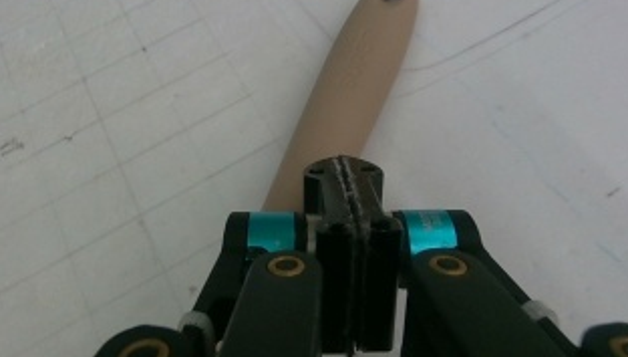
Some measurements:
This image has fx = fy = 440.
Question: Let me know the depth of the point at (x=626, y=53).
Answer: Roughly 13.9 cm

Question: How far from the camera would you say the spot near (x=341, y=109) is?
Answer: Roughly 12.2 cm

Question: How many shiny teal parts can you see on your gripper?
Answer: There are two shiny teal parts, one on each side.

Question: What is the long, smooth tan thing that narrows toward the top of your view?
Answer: It looks like the handle of a utensil or tool, though the rest of it is out of view or hidden.

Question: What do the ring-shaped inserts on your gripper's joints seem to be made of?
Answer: They seem to be made of a brass-coloured metal.

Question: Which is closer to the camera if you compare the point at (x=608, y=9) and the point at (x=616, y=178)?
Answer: The point at (x=616, y=178)

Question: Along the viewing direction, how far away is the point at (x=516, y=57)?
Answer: Roughly 14.2 cm

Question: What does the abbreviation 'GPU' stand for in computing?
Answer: Graphics processing unit

